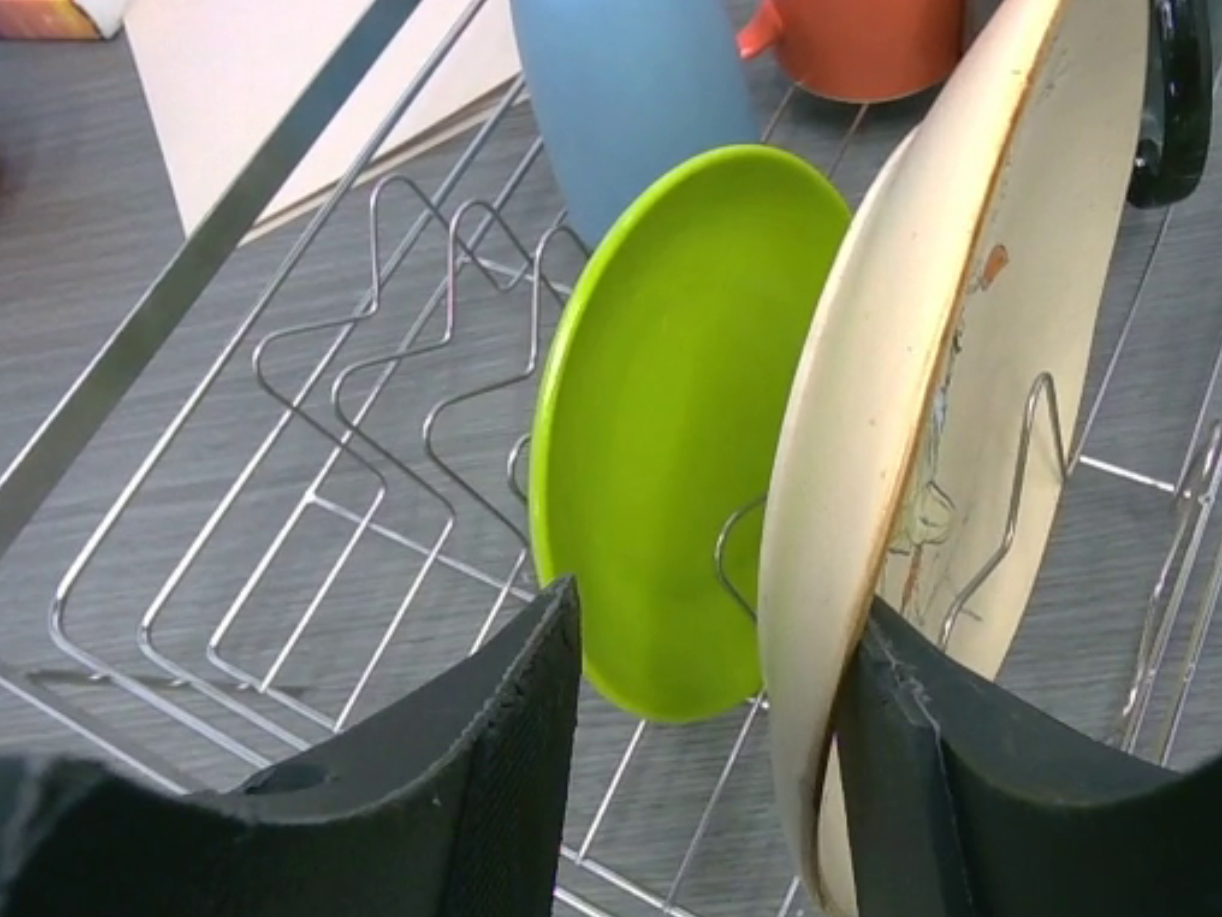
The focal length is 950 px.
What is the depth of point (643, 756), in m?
0.30
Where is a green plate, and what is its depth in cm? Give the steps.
Location: (669, 371)
Edges: (618, 703), (724, 148)
Size in the image = sqrt((724 - 618)**2 + (703 - 148)**2) = 565 px
Real size ~ 12.7 cm
Depth = focal length * real size / size in the image = 950 * 12.7 / 565 = 21.4 cm
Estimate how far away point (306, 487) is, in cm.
35.9
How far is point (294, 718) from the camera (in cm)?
32.1
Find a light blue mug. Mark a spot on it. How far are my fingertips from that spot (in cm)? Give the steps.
Where the fingertips would meet: at (712, 612), depth ~ 14.9 cm
Light blue mug: at (621, 22), depth ~ 25.8 cm
Forward = object depth - fingertip depth = 25.8 - 14.9 = 10.9 cm
Right of the fingertips ~ -2.7 cm
Down from the fingertips ~ -14.8 cm
Straight-line distance = sqrt(forward**2 + right**2 + down**2) = sqrt(10.9**2 + (-2.7)**2 + (-14.8)**2) = 18.6 cm
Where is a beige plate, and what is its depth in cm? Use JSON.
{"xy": [871, 424], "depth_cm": 12.4}
